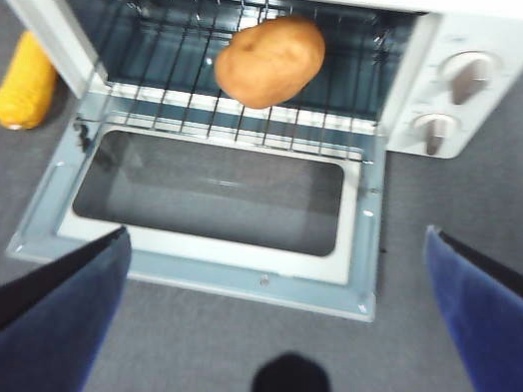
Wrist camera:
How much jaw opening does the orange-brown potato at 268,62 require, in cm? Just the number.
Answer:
6.3
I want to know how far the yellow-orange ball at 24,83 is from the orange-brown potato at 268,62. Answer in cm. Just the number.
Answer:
25.7
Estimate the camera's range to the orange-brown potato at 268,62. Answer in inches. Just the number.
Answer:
13.1
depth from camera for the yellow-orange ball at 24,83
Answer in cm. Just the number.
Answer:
43.2
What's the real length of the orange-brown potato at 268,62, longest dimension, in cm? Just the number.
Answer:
9.0
